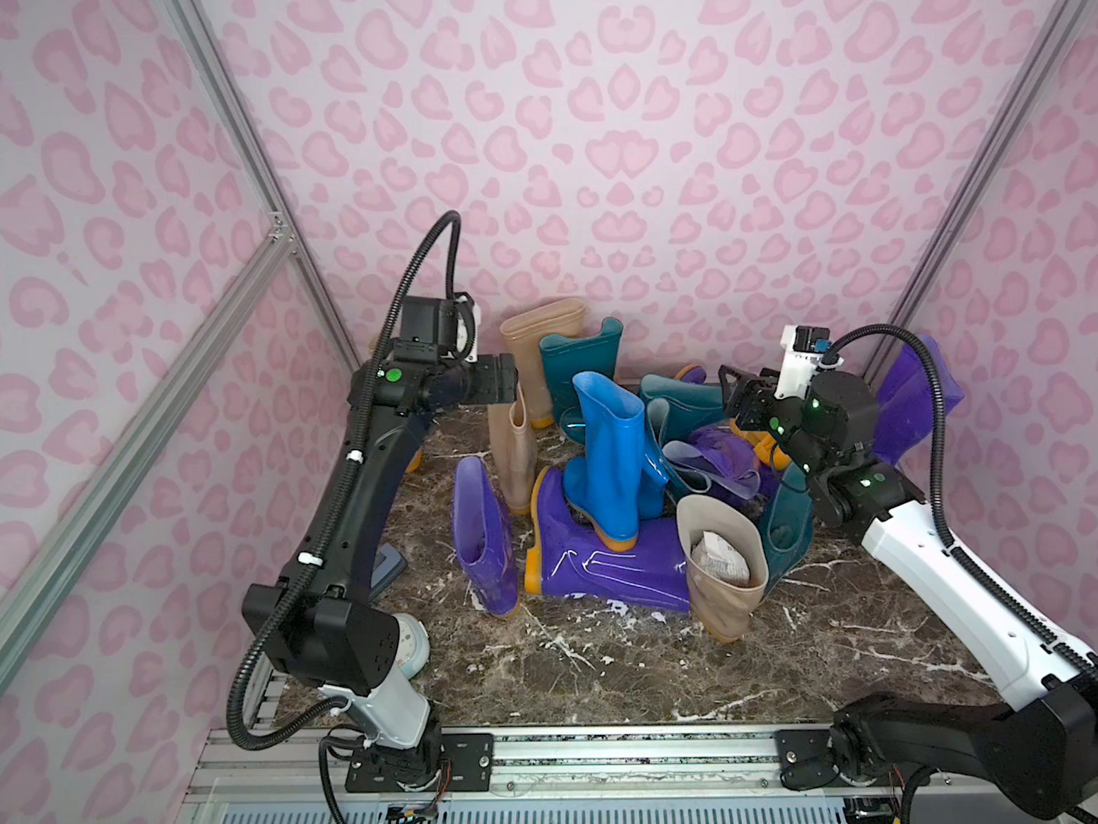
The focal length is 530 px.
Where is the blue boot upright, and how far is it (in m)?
(616, 483), 0.810 m
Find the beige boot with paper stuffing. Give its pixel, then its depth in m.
(724, 541), 0.747 m
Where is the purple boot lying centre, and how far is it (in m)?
(565, 558), 0.877 m
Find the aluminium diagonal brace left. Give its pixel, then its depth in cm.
(73, 535), 54.8 cm
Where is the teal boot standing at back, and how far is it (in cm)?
(564, 357), 94.2 cm
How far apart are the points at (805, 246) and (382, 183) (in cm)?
78.6
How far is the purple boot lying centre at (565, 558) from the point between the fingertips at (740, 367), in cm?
41.6
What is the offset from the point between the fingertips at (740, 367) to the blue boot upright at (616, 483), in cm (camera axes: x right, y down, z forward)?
-17.3, 17.1, 6.2
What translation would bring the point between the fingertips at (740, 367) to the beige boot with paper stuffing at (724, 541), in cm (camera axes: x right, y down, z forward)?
-2.3, 24.7, -0.1
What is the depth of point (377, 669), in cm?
47.9
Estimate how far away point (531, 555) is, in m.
0.891
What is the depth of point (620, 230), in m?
0.994
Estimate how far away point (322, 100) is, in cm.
81.7
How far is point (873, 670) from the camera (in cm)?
83.0
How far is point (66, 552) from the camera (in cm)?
53.6
